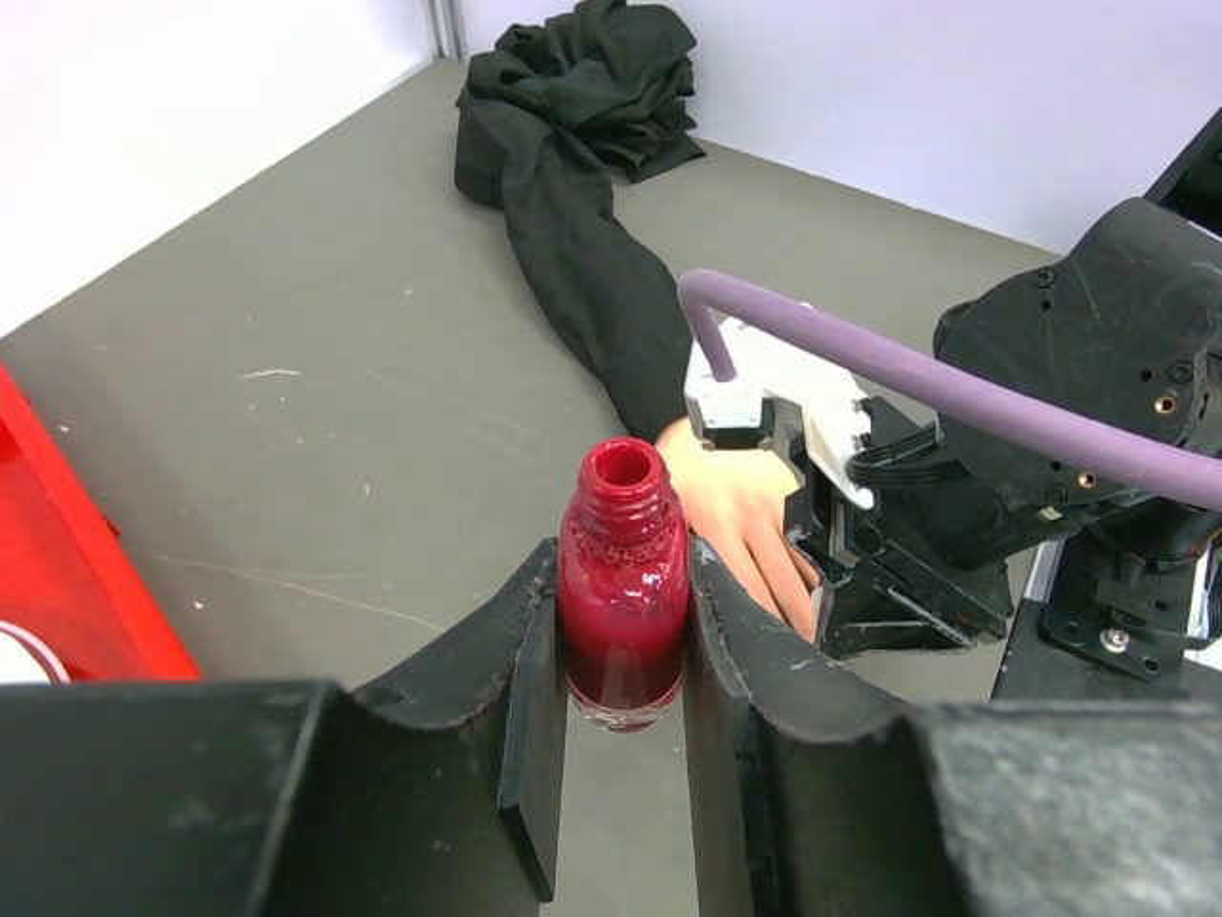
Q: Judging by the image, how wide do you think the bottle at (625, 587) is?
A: 1.8 centimetres
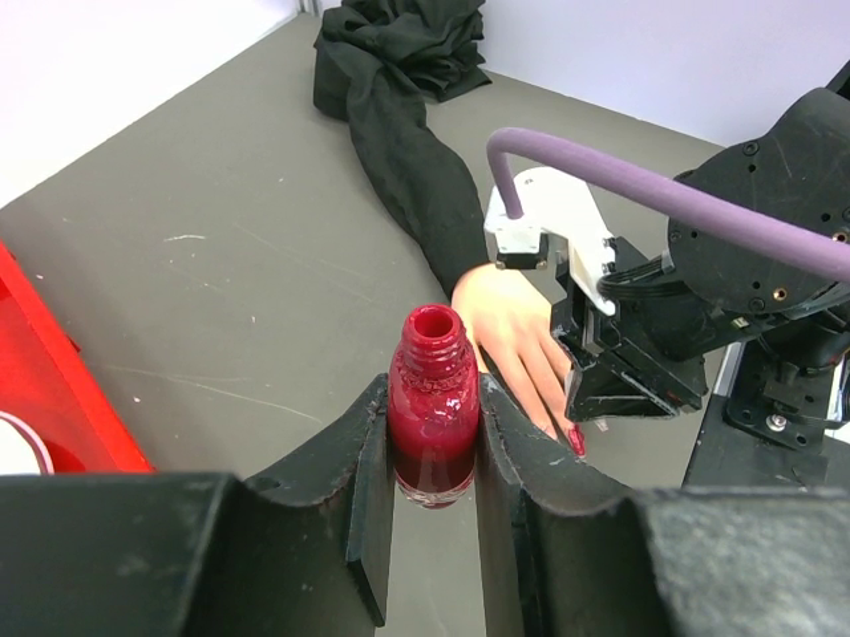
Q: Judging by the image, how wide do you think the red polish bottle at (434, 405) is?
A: 1.8 centimetres
